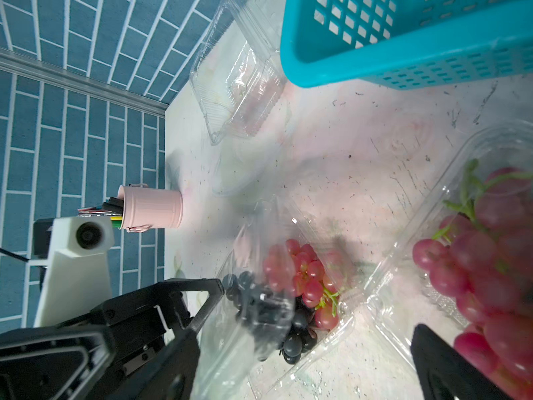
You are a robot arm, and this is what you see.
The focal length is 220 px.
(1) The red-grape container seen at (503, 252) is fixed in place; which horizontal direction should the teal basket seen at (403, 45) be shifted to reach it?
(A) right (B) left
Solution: A
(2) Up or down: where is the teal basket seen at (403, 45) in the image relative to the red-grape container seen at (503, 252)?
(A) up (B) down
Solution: A
